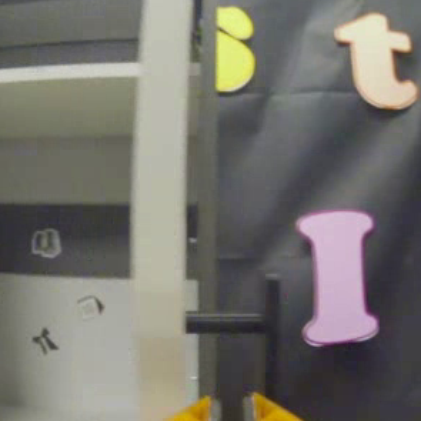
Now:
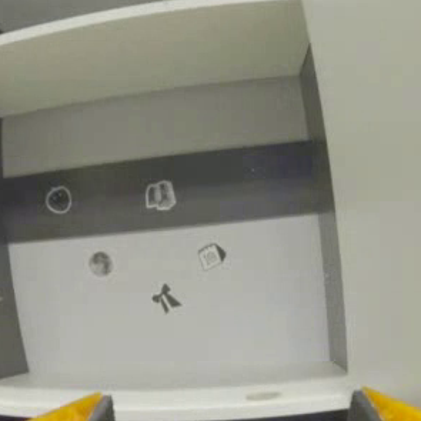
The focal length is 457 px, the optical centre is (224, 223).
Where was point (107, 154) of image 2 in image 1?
[1, 196]
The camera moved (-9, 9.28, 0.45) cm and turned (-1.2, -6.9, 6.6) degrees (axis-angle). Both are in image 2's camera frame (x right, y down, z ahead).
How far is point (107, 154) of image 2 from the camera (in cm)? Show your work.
In image 1: (1, 196)
Lens distortion: too large to triangulate
Depth ~ 67.9 cm
